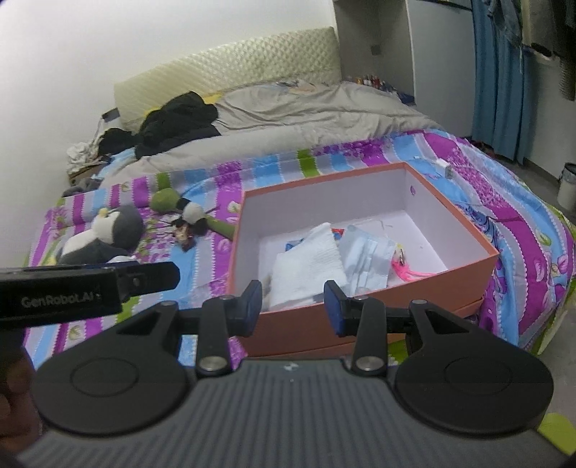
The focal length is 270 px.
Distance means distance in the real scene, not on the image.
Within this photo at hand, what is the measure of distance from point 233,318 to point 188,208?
0.567 metres

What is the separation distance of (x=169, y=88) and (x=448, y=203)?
6.952 ft

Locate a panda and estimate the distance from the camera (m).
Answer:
(191, 216), 0.609 m

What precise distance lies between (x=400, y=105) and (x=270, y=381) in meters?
1.320

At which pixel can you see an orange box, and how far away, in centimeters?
[482,248], 28.6 centimeters

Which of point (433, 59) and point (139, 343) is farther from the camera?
point (433, 59)

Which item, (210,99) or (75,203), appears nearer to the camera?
(75,203)

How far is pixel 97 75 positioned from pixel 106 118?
422 mm

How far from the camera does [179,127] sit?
3.630 ft

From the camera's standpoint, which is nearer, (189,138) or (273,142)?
(273,142)

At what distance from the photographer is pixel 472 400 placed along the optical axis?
0.040 m

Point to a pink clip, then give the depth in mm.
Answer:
(410, 272), 413 mm

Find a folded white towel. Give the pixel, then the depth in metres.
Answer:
(306,266), 0.387 metres

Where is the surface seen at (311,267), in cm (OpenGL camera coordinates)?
(2.8, -6.0, -38.4)

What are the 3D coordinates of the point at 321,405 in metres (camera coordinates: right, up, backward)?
(0.006, -0.039, -0.048)

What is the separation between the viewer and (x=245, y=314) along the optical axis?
4.08 inches

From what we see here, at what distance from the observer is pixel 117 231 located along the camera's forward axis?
1.913 ft

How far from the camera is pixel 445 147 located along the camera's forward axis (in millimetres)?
708

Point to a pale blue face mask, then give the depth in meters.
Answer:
(367,256), 0.418 meters

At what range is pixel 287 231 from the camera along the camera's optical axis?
1.899ft

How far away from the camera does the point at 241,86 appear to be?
1.858 metres

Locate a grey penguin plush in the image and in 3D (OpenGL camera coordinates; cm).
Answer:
(104, 238), at (-48.3, -3.3, -57.0)

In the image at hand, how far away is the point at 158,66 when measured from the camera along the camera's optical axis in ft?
5.419
